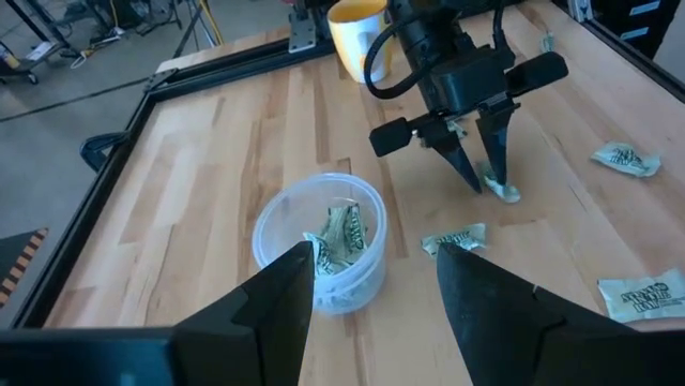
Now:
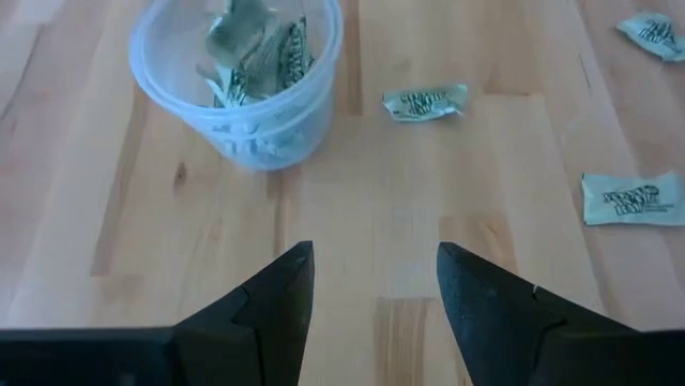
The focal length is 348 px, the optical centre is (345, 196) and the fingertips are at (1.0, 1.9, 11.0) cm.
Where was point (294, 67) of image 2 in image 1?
[356, 237]
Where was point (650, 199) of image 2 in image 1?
[662, 295]
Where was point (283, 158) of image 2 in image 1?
[355, 301]
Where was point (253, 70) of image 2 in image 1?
[330, 245]
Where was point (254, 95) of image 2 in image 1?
[335, 262]
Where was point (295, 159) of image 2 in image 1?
[365, 300]
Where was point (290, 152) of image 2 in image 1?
[360, 296]
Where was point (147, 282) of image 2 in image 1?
out of view
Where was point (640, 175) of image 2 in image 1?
[648, 274]
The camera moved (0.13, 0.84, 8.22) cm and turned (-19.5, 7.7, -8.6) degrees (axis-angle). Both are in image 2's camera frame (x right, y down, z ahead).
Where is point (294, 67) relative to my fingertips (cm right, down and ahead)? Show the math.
Match in image 1: (356, 237)
Lens distortion: small
Without the rotation = (356, 237) rotated by (19.5, -7.7, 8.6) degrees = (311, 115)
Shift in y = 115 − 67 = 48 px
Pixels from centre = 115 − 196 = -81 px
Depth = (focal length × move down − pixels from centre × move ahead) ÷ shift = (348 × 0.84 − (-81) × 8.22) ÷ 48 = (292.32 − (-665.82)) ÷ 48 = 958.14 ÷ 48 = 20.0 cm
Right of the camera = (x − centre x) × depth ÷ focal length = (294 − 345) × 20.0 ÷ 348 = -2.9 cm
Down from the camera = (y − centre y) × depth ÷ focal length = (67 − 196) × 20.0 ÷ 348 = -7.4 cm
From the fingertips = (right, down, depth) − fingertips = (-2.9, -7.4, 20.0) − (1.0, 1.9, 11.0) = (-3.9, -9.3, 9.0) cm
Would closing now pinch that exact spot? no
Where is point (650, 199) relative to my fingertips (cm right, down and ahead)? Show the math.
Match in image 1: (662, 295)
Lens distortion: small
Without the rotation = (662, 295) rotated by (19.5, -7.7, 8.6) degrees = (565, 207)
Shift in x = 565 − 650 = -85 px
Pixels from centre = 565 − 345 = 220 px
Depth = (focal length × move right − pixels from centre × move ahead) ÷ shift = (348 × 0.13 − 220 × 8.22) ÷ (-85) = (45.24 − 1808.4) ÷ (-85) = -1763.16 ÷ (-85) = 20.7 cm
Right of the camera ≈ 18.4 cm
Down from the camera ≈ 0.2 cm
From the fingertips = (right, down, depth) − fingertips = (18.4, 0.2, 20.7) − (1.0, 1.9, 11.0) = (17.4, -1.7, 9.7) cm
Would closing now pinch that exact spot? no
